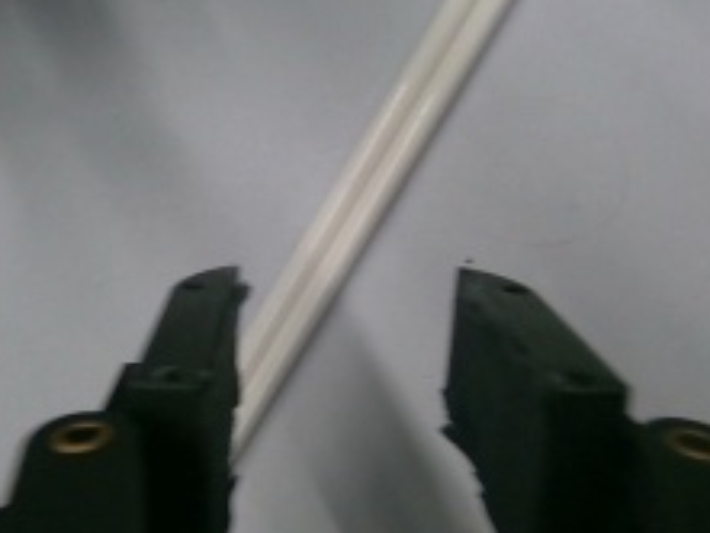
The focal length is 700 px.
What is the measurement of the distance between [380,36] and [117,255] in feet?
0.280

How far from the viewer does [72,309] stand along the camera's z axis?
150 millimetres

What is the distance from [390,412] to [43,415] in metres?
0.072

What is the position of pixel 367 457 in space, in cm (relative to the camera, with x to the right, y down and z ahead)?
(0.2, 3.6, 13.2)

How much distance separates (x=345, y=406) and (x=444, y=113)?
0.073 metres

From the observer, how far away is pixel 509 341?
7.6 cm

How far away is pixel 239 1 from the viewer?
188 millimetres

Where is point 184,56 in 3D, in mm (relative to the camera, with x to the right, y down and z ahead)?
(-45, -56, 181)

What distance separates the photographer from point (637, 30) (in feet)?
0.567

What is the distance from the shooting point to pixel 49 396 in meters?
0.141

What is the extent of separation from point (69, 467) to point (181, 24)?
153 millimetres

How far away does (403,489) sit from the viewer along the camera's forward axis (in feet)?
0.424

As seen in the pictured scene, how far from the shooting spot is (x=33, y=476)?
0.060 m

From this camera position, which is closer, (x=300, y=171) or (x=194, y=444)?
(x=194, y=444)

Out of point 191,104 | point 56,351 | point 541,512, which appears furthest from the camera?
point 191,104

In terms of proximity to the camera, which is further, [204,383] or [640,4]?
[640,4]

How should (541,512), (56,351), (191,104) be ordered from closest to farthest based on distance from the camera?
(541,512), (56,351), (191,104)

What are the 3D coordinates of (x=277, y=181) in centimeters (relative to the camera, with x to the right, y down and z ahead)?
(-1.8, -2.0, 16.2)

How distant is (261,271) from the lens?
0.497ft

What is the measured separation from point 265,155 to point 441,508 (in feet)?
0.287

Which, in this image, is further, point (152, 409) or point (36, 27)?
point (36, 27)

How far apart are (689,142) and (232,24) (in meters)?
0.114

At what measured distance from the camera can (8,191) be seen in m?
0.166
